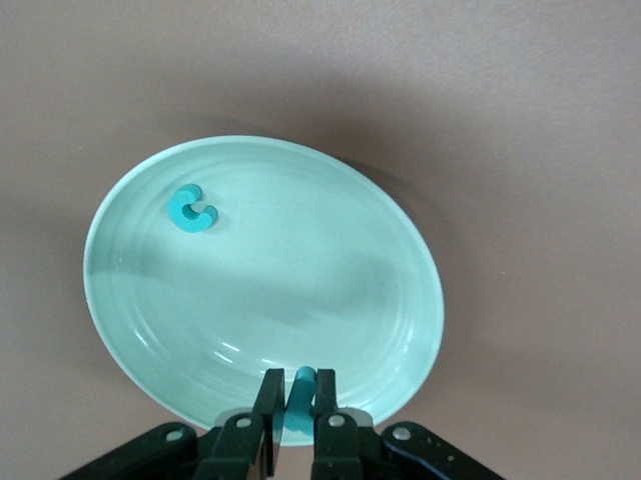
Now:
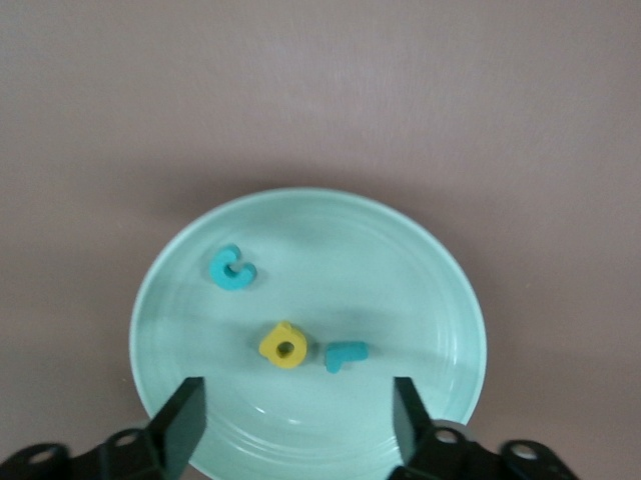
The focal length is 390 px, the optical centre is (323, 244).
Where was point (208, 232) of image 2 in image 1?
[167, 169]
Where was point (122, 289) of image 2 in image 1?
[83, 213]
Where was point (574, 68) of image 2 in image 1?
[610, 33]
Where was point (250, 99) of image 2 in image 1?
[225, 22]
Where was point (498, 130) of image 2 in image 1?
[503, 97]
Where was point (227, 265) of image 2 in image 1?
[187, 205]
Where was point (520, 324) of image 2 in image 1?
[486, 308]
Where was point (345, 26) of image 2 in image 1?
out of view
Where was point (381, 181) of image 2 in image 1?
[362, 137]
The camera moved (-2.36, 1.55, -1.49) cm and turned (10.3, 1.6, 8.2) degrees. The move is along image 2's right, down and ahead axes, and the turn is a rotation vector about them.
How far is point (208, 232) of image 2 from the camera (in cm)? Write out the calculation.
Same point in image 1: (167, 169)
Lens distortion: small
Corrected for the turn = (167, 169) rotated by (-10.3, -1.6, -8.2) degrees = (152, 263)
Parallax in x = 152 - 208 = -56 px
Pixels from centre = 152 - 323 = -171 px
Depth = (focal length * move right - pixels from centre * move ahead) / parallax = (390 * (-2.36) - (-171) * (-1.49)) / (-56) = (-920.4 - 254.79) / (-56) = -1175.19 / (-56) = 21.0 cm
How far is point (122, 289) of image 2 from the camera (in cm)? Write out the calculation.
Same point in image 1: (83, 213)
Lens distortion: small
Corrected for the turn = (83, 213) rotated by (-10.3, -1.6, -8.2) degrees = (68, 320)
Parallax in x = 68 - 122 = -54 px
Pixels from centre = 68 - 323 = -255 px
Depth = (focal length * move right - pixels from centre * move ahead) / parallax = (390 * (-2.36) - (-255) * (-1.49)) / (-54) = (-920.4 - 379.95) / (-54) = -1300.35 / (-54) = 24.1 cm
